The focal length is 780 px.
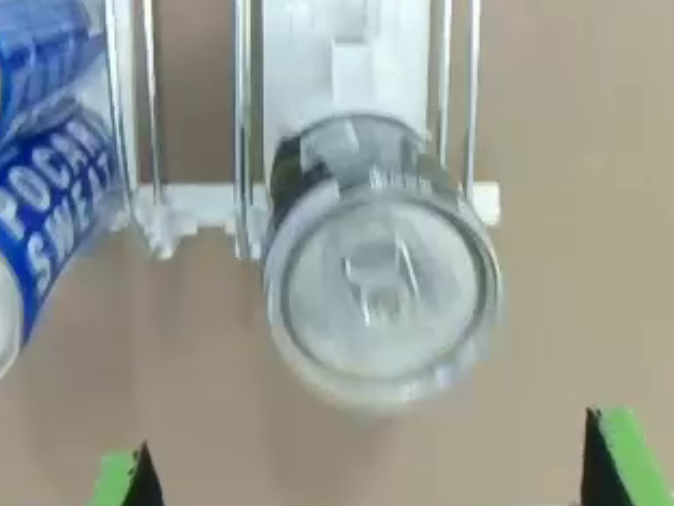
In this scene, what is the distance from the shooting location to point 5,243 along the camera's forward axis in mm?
181

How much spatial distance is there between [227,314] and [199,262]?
2.7 cm

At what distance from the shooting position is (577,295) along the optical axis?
1.132 ft

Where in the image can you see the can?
(381,275)

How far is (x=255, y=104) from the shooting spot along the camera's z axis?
0.304 metres

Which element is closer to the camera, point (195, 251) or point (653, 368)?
point (195, 251)

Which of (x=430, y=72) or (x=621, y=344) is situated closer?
(x=430, y=72)

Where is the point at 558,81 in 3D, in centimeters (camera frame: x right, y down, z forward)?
(9.2, -7.1, 31.1)

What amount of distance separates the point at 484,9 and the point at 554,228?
0.328ft

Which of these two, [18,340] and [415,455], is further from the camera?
[415,455]

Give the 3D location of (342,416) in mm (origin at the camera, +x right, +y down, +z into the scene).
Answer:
(2, 76, 359)

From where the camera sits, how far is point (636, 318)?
0.351m

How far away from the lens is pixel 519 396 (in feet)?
1.186

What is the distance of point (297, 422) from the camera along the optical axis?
358mm

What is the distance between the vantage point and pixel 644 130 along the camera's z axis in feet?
1.051

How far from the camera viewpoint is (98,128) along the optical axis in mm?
288

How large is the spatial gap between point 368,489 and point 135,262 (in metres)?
0.159

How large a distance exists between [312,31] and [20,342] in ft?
0.548
